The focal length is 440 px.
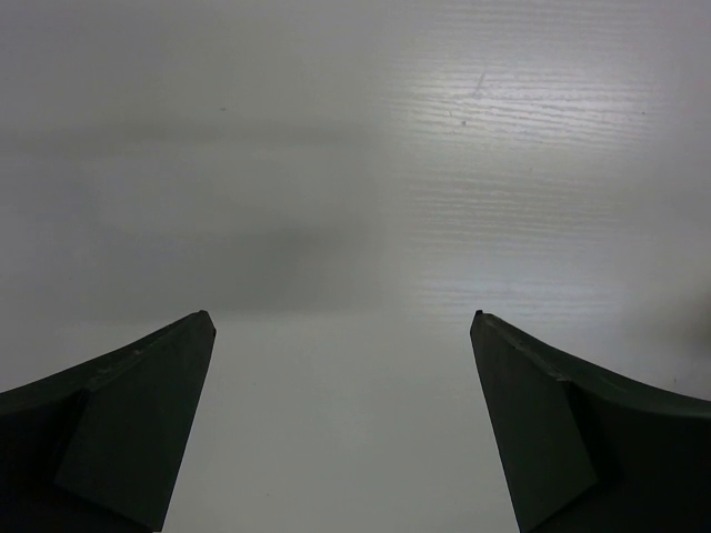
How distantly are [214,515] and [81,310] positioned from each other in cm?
17.7

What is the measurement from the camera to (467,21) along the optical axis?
0.653 feet

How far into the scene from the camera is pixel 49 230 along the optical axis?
0.224 m

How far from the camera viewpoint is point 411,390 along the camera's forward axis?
0.911 ft

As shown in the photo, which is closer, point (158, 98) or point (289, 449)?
point (158, 98)

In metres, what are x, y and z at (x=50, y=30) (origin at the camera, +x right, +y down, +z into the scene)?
(-0.136, -0.104, 0.190)

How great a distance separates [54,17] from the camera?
0.189 meters

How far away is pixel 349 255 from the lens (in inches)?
9.44

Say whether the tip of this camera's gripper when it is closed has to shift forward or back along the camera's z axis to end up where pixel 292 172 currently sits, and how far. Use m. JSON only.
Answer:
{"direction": "forward", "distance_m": 0.071}

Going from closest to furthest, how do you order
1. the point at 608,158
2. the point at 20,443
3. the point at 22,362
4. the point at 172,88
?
1. the point at 20,443
2. the point at 172,88
3. the point at 608,158
4. the point at 22,362

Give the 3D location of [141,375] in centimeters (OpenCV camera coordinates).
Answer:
(-5.1, 2.5, 10.0)

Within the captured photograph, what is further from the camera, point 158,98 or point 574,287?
point 574,287

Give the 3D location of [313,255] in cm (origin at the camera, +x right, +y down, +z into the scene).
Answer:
(-2.5, -0.6, 23.8)

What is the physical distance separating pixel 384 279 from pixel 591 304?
0.419 feet

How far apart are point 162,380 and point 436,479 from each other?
0.255 metres

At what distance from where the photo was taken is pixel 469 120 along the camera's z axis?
0.708 ft

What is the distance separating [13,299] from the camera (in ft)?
0.780

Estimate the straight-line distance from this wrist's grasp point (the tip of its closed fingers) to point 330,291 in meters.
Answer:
0.099

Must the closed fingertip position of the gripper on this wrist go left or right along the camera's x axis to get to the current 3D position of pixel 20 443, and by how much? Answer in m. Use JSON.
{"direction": "left", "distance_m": 0.044}

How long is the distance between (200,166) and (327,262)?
0.082 meters

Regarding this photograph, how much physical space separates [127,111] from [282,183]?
0.080 metres

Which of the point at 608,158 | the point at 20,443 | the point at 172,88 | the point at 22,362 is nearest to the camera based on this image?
the point at 20,443

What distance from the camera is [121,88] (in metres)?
0.201

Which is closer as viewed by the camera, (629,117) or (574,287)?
(629,117)

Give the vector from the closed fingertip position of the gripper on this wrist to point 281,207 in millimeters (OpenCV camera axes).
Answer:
(-34, -50, 78)

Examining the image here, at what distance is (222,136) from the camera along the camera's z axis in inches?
8.33

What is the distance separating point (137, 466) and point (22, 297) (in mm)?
196
